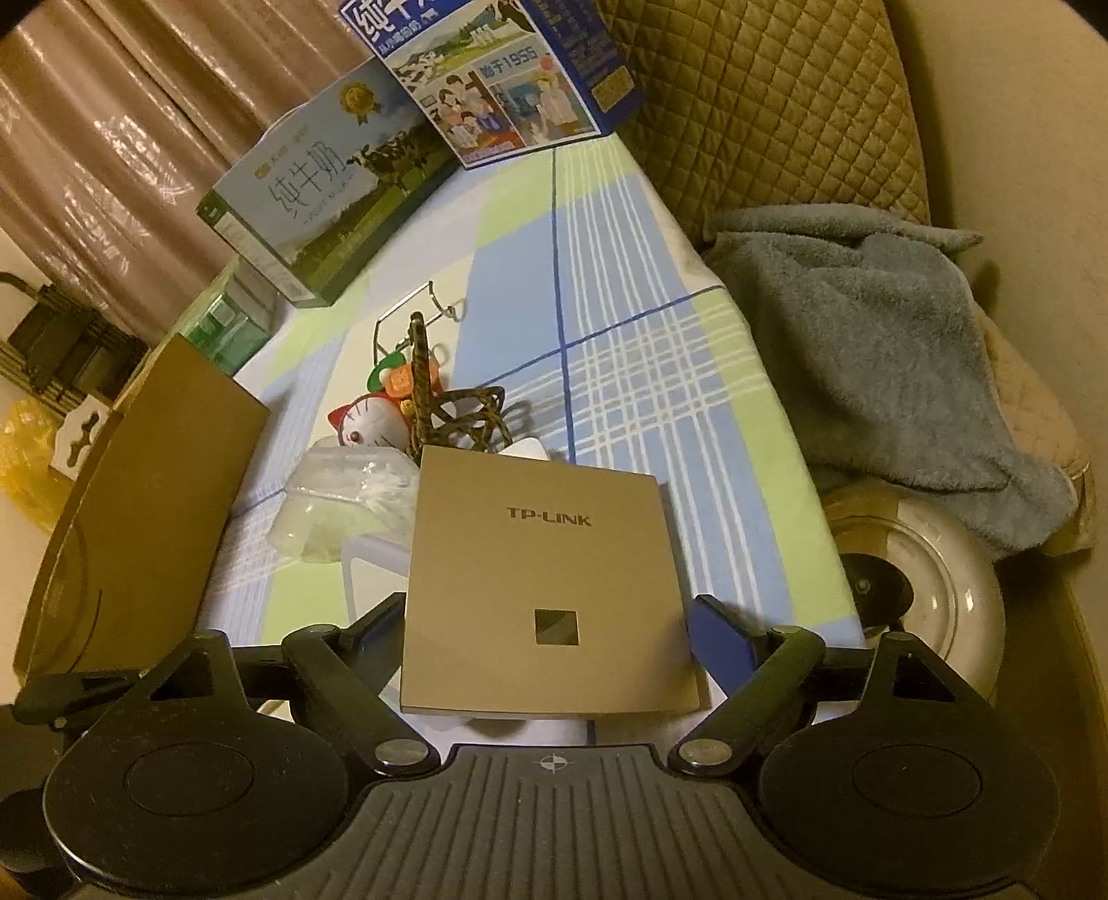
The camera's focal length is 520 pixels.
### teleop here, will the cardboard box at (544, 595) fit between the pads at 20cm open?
yes

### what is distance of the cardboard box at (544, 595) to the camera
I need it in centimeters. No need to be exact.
14cm

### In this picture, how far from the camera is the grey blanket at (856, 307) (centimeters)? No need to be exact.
45cm

